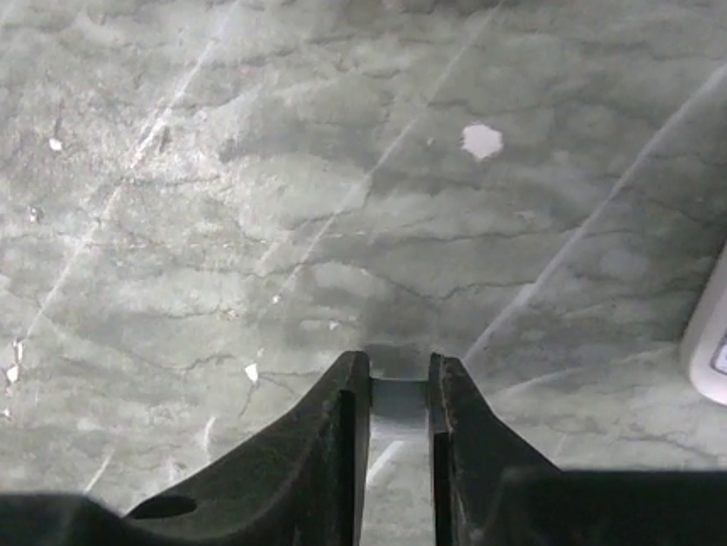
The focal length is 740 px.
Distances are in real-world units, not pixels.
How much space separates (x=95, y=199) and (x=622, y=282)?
0.341ft

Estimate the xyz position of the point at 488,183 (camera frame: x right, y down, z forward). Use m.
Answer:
(0.024, -0.017, 0.138)

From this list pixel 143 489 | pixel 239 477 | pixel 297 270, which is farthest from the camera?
pixel 143 489

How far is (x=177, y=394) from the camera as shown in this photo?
16.2 cm

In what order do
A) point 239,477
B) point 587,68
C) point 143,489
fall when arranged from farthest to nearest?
point 143,489, point 587,68, point 239,477

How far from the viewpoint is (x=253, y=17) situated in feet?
0.41

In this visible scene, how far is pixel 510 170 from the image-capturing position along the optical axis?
136 millimetres

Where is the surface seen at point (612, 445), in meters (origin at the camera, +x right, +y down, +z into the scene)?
(0.059, 0.040, 0.168)

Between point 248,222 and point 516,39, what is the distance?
0.06 m

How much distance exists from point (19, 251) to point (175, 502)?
3.41 inches

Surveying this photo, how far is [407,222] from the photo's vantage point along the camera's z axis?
0.465ft

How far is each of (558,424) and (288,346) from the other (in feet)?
0.21

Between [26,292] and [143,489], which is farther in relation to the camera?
[143,489]

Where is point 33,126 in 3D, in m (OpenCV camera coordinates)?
(-0.058, -0.026, 0.135)

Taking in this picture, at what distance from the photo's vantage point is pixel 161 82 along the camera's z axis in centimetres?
13.0

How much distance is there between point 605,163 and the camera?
0.443 feet

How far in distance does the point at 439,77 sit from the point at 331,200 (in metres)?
0.03

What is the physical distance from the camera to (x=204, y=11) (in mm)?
124

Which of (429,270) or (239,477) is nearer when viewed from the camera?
(239,477)

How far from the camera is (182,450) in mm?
170

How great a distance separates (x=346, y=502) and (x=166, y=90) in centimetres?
7.6

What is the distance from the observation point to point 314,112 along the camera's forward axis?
132 millimetres

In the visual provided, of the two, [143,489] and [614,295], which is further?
[143,489]
